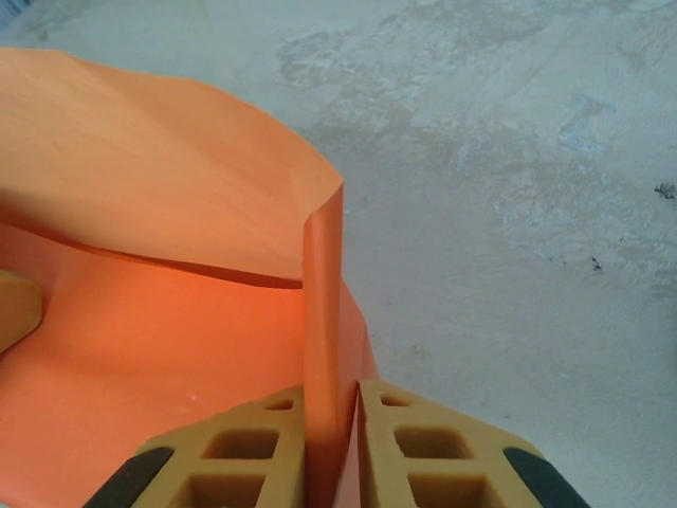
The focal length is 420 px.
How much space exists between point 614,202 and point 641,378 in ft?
0.367

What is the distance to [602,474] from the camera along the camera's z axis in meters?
0.200

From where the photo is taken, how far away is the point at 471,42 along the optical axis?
14.47 inches

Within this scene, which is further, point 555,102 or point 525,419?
point 555,102

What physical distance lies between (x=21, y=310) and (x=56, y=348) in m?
0.015

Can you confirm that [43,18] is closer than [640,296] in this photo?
No

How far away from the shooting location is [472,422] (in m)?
0.072

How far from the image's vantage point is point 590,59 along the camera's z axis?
0.329m

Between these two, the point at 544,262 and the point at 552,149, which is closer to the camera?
the point at 544,262

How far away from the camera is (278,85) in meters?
0.394

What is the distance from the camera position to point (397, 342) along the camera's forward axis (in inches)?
9.93

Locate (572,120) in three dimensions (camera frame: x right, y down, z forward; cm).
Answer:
(17.4, -9.7, 30.4)

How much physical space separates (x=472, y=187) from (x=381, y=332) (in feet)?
0.402

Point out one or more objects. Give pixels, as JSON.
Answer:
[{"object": "paper", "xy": [159, 191]}]

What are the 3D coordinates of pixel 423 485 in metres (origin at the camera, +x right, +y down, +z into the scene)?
(0.013, 0.034, 0.059)

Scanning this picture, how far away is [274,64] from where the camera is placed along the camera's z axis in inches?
16.24

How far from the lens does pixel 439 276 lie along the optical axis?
0.875 feet

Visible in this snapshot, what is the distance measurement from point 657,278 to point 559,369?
0.266 ft
